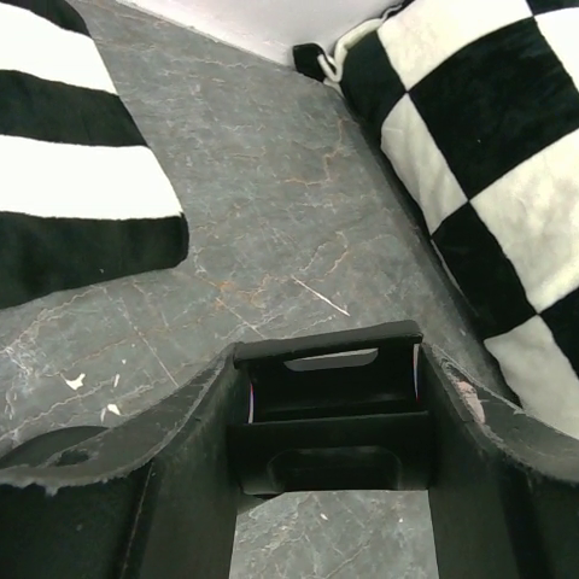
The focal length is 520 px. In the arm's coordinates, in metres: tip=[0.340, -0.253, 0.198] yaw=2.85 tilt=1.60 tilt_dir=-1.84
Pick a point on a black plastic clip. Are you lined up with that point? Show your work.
Black plastic clip: at (334, 434)
Where the gripper would land if it went straight down: (334, 356)
Gap right in the image ≈ -0.011 m
Gap up in the image ≈ -0.034 m
Image right, in the arm's axes = (cos(yaw), sin(yaw)) = (cos(2.85), sin(2.85)) = (-0.958, 0.287)
Image up, in the arm's axes = (-sin(yaw), cos(yaw)) = (-0.287, -0.958)
Move = gap right · image right + gap up · image up = -0.011 · (-0.958, 0.287) + (-0.034) · (-0.287, -0.958) = (0.020, 0.029) m
Target = tip + move = (0.340, -0.253) + (0.020, 0.029) = (0.360, -0.224) m
Length of the move = √(0.020² + 0.029²) = 0.035 m
Lined up (within 0.02 m)? 0.035 ≥ 0.02, so no
